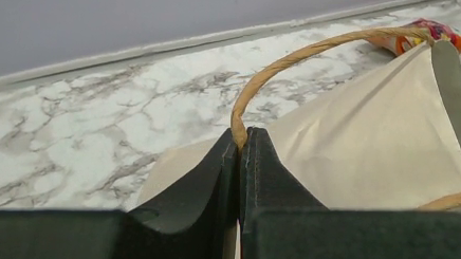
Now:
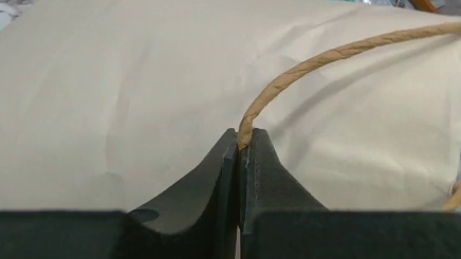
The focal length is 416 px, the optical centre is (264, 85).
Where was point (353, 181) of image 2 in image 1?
out of view
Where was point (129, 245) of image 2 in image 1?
on the gripper
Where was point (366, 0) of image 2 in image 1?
out of view
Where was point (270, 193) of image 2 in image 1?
on the gripper
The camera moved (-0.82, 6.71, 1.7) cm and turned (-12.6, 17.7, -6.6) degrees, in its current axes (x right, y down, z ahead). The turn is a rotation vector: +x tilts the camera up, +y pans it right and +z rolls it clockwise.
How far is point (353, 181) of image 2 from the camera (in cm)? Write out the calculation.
Same point in image 1: out of view, so can't triangulate
Depth by eye ≈ 15.3 cm
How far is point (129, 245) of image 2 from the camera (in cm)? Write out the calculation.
Same point in image 1: it moves with the camera, so can't triangulate
Depth by eye ≈ 3.4 cm
